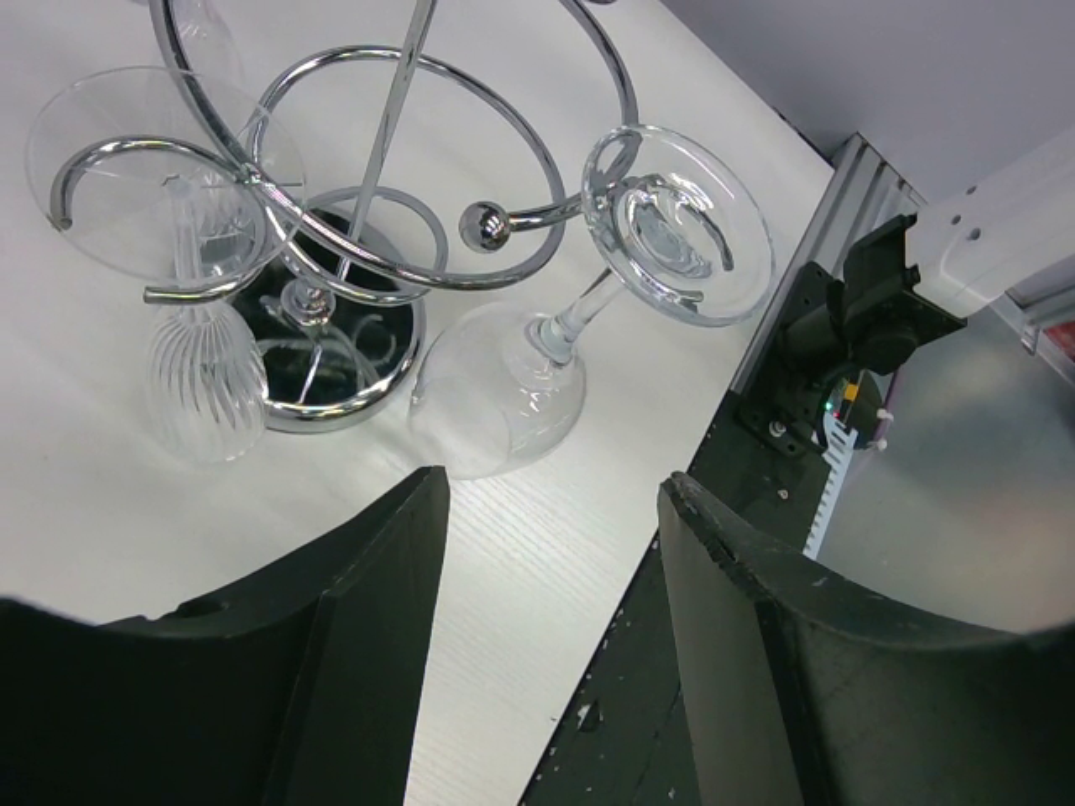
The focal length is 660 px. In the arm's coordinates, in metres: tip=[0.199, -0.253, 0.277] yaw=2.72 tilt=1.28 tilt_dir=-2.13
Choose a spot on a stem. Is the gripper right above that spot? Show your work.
Stem: pixel (558, 334)
Going straight down, the gripper lands at: (370, 592)
Error right in the image ≈ 0.038 m
Error up in the image ≈ 0.085 m
Image right, in the arm's axes = (cos(yaw), sin(yaw)) = (cos(2.72), sin(2.72)) = (-0.912, 0.409)
Image up, in the arm's axes = (-sin(yaw), cos(yaw)) = (-0.409, -0.912)
Move = error right · image right + error up · image up = 0.038 · (-0.912, 0.409) + 0.085 · (-0.409, -0.912) = (-0.069, -0.062) m
Target = tip + move = (0.199, -0.253) + (-0.069, -0.062) = (0.130, -0.315) m
Length of the move = √((-0.069)² + (-0.062)²) = 0.093 m
Lined up (within 0.02 m)? 0.093 ≥ 0.02, so no
